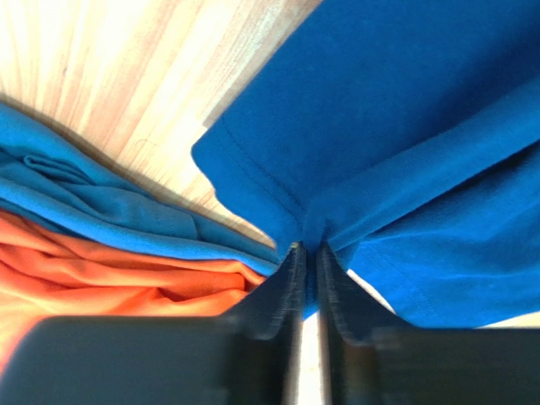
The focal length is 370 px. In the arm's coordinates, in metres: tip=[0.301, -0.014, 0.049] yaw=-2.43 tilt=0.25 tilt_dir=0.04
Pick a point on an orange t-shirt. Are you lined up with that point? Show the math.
Orange t-shirt: at (30, 273)
Where the gripper would land: (327, 198)
Error right in the picture ≈ -0.134 m
Error up in the picture ≈ -0.026 m
Picture right, in the arm's axes = (cos(yaw), sin(yaw)) = (cos(-2.43), sin(-2.43)) = (-0.757, -0.653)
Picture up, in the arm's axes = (-sin(yaw), cos(yaw)) = (0.653, -0.757)
Move = error right × picture right + error up × picture up = -0.134 × (-0.757, -0.653) + (-0.026) × (0.653, -0.757) = (0.084, 0.107) m
New position = tip + move = (0.301, -0.014) + (0.084, 0.107) = (0.385, 0.093) m
Length of the move = √(0.084² + 0.107²) = 0.136 m
Lined up (within 0.02 m)? 0.136 ≥ 0.02, so no
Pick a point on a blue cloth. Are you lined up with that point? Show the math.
Blue cloth: at (440, 138)
Where the gripper would land: (327, 198)
Error right in the picture ≈ 0.042 m
Error up in the picture ≈ 0.044 m
Picture right, in the arm's axes = (cos(yaw), sin(yaw)) = (cos(-2.43), sin(-2.43)) = (-0.757, -0.653)
Picture up, in the arm's axes = (-sin(yaw), cos(yaw)) = (0.653, -0.757)
Move = error right × picture right + error up × picture up = 0.042 × (-0.757, -0.653) + 0.044 × (0.653, -0.757) = (-0.003, -0.061) m
New position = tip + move = (0.301, -0.014) + (-0.003, -0.061) = (0.298, -0.075) m
Length of the move = √((-0.003)² + (-0.061)²) = 0.061 m
Lined up (within 0.02 m)? 0.061 ≥ 0.02, so no
